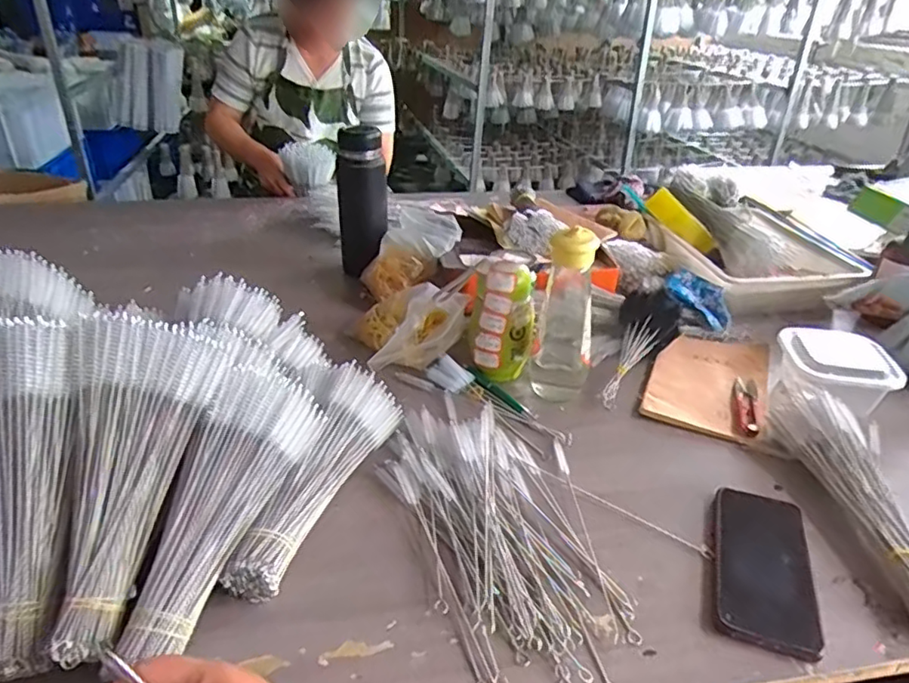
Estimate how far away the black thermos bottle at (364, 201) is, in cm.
99.0
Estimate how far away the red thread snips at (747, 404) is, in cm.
73.0
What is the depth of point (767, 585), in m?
0.516
